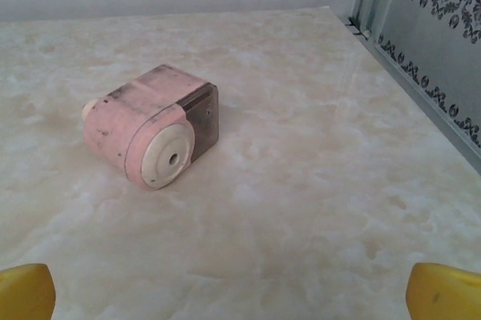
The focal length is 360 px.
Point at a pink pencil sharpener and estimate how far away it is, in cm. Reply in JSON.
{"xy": [153, 125], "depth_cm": 22.7}
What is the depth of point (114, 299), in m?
0.201
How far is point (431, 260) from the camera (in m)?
0.223
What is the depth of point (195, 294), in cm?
20.4
